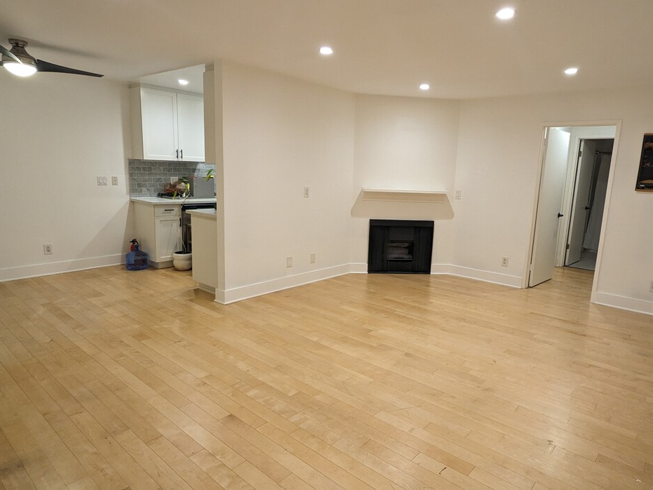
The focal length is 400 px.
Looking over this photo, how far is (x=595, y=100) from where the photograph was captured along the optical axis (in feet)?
14.1

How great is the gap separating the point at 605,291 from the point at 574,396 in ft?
8.12

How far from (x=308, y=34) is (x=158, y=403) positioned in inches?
107

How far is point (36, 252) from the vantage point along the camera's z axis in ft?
17.0

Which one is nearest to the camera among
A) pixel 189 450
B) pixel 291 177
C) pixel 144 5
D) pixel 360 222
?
pixel 189 450

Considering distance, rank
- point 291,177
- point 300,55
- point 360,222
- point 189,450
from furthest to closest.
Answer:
point 360,222, point 291,177, point 300,55, point 189,450

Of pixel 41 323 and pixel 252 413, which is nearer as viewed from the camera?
pixel 252 413

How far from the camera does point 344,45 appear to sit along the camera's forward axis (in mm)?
3218

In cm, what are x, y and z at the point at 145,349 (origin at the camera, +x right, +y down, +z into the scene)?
(-139, 80, 321)

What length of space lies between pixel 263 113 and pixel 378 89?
155 centimetres

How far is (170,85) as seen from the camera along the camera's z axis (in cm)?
566

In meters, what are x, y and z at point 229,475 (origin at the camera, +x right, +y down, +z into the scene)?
(-0.44, 1.07, 1.91)

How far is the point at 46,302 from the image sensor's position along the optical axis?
14.1 feet

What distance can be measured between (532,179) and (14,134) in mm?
6159

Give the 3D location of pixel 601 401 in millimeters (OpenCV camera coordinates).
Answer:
(1792, 1021, 2498)

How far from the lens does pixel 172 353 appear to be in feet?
10.3

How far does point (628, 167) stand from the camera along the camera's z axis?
415 cm

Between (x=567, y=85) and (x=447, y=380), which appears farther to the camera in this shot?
(x=567, y=85)

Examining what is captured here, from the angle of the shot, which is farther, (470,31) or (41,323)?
(41,323)

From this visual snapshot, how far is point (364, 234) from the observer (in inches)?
223

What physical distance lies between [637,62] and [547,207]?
2.21m

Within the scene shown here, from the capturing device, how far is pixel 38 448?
6.90 ft

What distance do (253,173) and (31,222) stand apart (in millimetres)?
2939
